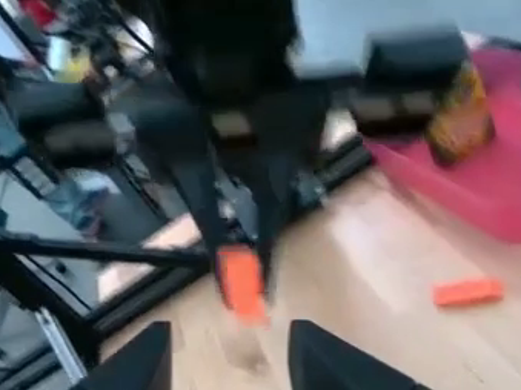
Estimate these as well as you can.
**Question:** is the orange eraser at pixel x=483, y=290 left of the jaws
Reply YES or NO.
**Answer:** NO.

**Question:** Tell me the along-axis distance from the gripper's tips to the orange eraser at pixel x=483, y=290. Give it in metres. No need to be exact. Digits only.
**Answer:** 0.33

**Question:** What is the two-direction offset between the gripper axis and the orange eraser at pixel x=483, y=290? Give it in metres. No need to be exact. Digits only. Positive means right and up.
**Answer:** [0.26, -0.14]

